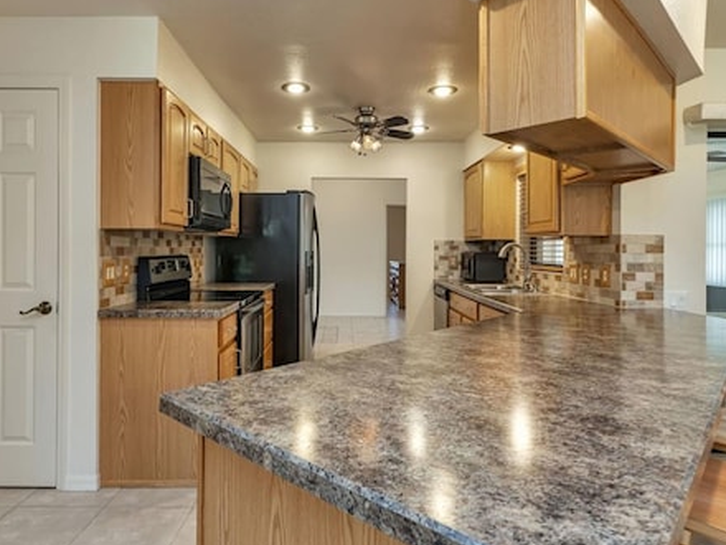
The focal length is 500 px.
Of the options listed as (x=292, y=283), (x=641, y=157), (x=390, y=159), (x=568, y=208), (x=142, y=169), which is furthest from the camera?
(x=390, y=159)

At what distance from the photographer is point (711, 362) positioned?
4.89 feet

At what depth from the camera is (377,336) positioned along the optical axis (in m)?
6.71

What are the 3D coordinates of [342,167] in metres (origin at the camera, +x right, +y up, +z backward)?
(-0.23, 1.14, -5.30)

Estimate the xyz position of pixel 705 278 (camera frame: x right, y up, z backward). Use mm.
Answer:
(1912, -24, -2893)

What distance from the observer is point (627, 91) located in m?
1.76

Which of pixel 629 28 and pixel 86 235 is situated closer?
pixel 629 28

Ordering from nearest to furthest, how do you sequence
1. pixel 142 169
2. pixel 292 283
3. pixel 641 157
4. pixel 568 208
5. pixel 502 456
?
pixel 502 456 → pixel 641 157 → pixel 142 169 → pixel 568 208 → pixel 292 283

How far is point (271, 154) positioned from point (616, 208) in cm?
356

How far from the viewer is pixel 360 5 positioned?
2.27 m

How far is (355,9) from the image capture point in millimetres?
2307

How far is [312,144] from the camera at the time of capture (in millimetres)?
5303

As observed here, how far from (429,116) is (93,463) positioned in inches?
140

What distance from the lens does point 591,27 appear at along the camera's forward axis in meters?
1.44

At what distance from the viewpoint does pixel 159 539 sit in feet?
6.77

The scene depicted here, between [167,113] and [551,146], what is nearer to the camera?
[551,146]

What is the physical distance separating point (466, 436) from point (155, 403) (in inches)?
82.6

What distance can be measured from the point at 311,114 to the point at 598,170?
2.54 meters

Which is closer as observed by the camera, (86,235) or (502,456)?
(502,456)

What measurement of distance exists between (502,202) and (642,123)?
105 inches

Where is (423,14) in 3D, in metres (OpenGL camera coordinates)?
(0.29, 1.27, -2.38)

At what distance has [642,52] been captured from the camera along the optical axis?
6.09 feet

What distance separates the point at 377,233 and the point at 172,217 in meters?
6.25
